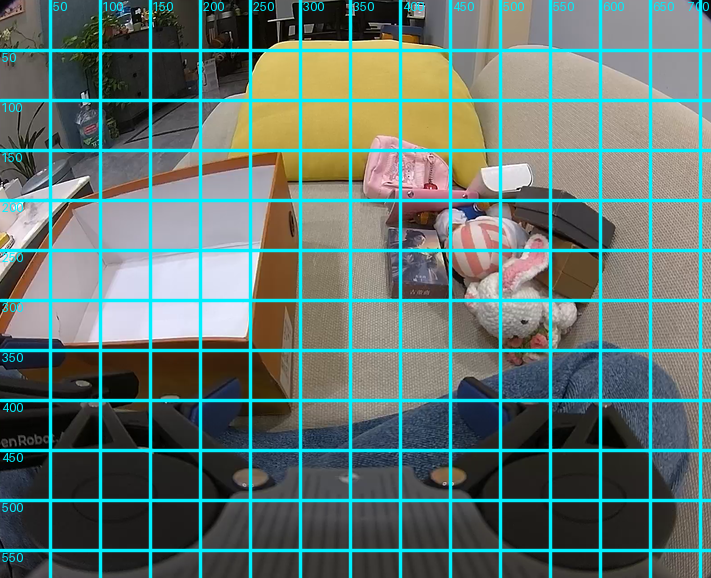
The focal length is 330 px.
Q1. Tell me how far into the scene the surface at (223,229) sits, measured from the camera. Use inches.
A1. Close to 14.5 inches.

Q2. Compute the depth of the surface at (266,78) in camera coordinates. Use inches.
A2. I'd estimate 18.9 inches.

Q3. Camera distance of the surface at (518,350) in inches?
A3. About 11.0 inches.

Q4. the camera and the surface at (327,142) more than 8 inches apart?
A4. yes

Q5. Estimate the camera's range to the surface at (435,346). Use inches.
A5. Estimated at 11.9 inches.

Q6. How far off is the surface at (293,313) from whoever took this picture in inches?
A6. 12.3 inches or so.

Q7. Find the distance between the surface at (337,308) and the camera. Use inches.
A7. Its depth is about 13.1 inches.

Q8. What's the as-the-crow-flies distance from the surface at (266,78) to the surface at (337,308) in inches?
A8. 17.0 inches or so.

